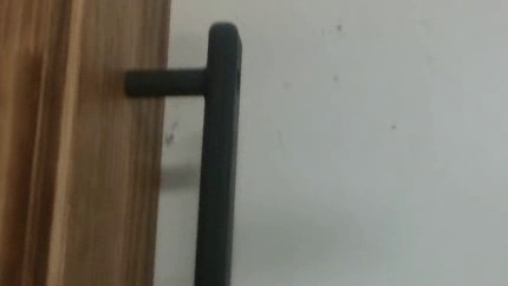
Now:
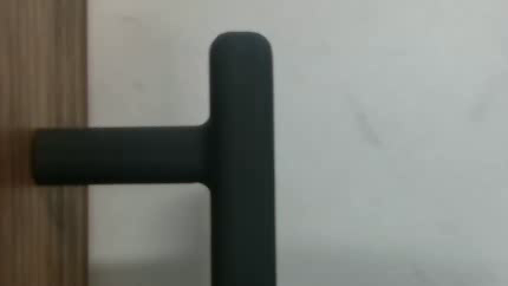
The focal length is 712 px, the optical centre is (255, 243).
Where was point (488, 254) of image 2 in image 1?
out of view
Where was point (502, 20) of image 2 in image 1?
out of view
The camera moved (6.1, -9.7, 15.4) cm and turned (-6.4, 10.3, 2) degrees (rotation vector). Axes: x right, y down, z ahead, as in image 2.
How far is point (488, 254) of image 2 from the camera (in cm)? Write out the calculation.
In image 1: out of view, so can't triangulate
Estimated depth ≈ 22.4 cm
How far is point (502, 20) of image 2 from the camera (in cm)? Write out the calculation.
In image 1: out of view, so can't triangulate
Estimated depth ≈ 23.5 cm
